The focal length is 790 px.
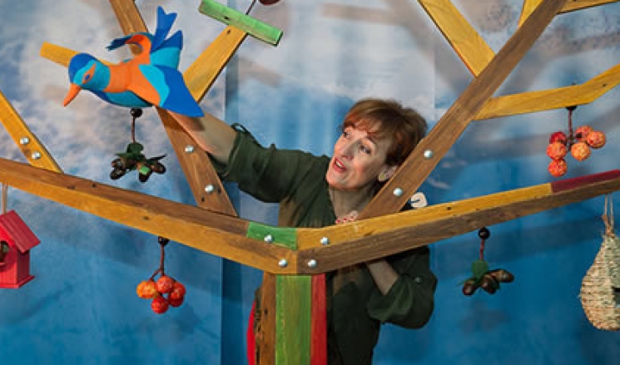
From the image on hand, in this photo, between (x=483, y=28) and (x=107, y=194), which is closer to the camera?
(x=107, y=194)

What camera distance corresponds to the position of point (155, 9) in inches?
87.1

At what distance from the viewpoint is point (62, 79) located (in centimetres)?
219

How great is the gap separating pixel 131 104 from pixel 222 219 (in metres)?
0.29

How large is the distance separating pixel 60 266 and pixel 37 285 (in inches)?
3.1

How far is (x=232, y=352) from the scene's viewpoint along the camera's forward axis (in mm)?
2238

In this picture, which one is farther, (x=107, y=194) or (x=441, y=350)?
(x=441, y=350)

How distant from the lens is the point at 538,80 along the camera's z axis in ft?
7.57

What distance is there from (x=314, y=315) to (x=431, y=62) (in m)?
1.07

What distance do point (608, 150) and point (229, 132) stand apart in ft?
4.22

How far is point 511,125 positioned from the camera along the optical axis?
2313 millimetres

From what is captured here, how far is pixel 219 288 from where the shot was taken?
2212 mm

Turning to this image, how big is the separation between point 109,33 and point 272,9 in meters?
0.46

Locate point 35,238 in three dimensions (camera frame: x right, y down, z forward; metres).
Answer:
(-0.57, 0.11, 1.64)

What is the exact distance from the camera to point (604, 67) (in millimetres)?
2313

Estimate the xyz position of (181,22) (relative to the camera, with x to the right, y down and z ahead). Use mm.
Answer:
(-359, -445, 2207)

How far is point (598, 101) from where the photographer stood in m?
2.32

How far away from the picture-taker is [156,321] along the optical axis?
2.21m

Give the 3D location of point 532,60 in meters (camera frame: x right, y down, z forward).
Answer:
(0.65, -0.36, 2.30)

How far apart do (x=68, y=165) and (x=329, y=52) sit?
31.2 inches
